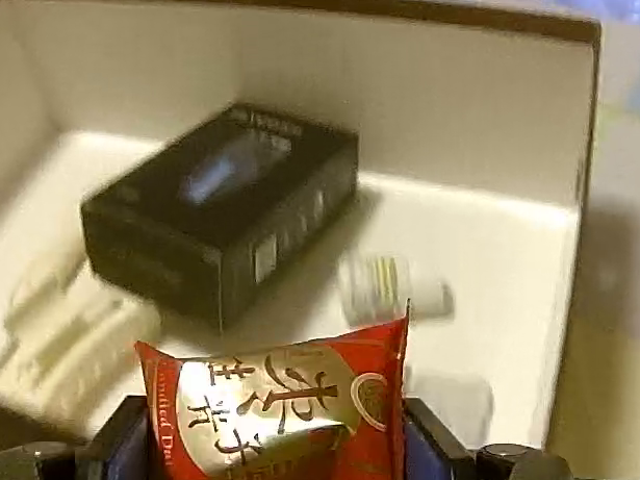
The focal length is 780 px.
Suppose a depth-based mist overlay is applied to the picture. Which of the red snack packet at pixel <295, 431> or the small white bottle at pixel <376, 286> would be hidden less by the mist?
Options: the small white bottle | the red snack packet

the red snack packet

In a depth visualization where nearer surfaces are drawn brighter, which would appear darker, the small white bottle at pixel <376, 286> or the red snack packet at pixel <295, 431>?
Options: the small white bottle | the red snack packet

the small white bottle

